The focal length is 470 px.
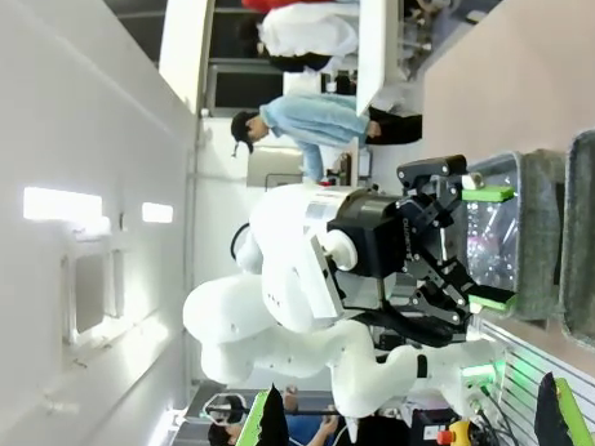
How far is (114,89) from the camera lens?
140.76 inches

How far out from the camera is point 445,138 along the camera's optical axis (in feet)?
3.48

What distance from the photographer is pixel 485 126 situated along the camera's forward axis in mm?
833

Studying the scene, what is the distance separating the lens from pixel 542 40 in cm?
61.1

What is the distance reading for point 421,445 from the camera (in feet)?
7.29

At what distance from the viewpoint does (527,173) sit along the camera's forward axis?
531 millimetres

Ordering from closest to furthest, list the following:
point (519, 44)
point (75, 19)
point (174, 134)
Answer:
point (519, 44)
point (75, 19)
point (174, 134)

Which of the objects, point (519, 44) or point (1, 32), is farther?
point (1, 32)

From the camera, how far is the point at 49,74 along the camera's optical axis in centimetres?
248.6

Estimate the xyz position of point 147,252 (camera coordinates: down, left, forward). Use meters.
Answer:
(0.274, 1.494, 4.535)

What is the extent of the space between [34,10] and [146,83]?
226.6 centimetres

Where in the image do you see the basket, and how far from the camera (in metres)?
(581, 232), 0.440 metres

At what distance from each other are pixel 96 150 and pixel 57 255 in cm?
97.3

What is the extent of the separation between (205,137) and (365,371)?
6.01 metres

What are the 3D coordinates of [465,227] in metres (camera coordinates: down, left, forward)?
(0.005, -0.288, 0.776)

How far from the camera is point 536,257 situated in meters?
0.53

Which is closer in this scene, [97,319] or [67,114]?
[67,114]

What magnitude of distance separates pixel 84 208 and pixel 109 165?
0.58m
